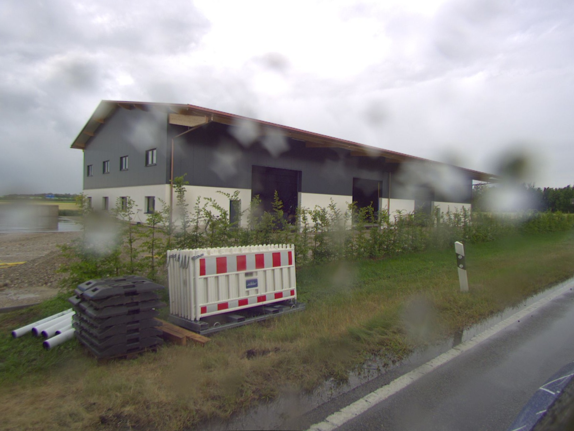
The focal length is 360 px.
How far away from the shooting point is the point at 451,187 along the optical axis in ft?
184

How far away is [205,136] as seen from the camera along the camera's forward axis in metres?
25.9

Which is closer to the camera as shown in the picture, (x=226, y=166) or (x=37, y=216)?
(x=226, y=166)

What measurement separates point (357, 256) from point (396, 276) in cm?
172

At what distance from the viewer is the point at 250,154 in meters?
28.9

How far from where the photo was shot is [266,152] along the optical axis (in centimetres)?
3013

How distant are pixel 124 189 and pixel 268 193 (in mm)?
31118

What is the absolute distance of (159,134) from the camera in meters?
24.7

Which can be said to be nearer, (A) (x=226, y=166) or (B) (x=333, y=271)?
(B) (x=333, y=271)

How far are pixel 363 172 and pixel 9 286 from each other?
35725mm

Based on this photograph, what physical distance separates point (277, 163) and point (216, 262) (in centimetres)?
2604

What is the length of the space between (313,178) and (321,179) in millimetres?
1278

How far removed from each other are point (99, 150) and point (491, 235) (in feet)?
113

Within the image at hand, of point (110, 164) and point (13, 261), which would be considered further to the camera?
point (110, 164)

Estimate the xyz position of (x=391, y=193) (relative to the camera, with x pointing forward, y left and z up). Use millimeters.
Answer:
(43907, -12538, 2637)

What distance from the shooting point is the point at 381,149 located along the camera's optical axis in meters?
32.8

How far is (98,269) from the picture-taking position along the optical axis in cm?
636

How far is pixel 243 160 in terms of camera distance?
28.5 metres

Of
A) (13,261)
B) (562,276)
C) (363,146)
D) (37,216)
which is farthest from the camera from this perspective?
(37,216)

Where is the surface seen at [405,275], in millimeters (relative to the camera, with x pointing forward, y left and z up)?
(9977, -3235, -1576)

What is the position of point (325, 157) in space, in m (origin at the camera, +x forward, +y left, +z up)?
(35.51, -3.82, 5.55)

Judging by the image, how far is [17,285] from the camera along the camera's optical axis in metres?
8.41

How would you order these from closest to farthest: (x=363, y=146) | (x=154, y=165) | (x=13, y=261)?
(x=13, y=261)
(x=154, y=165)
(x=363, y=146)
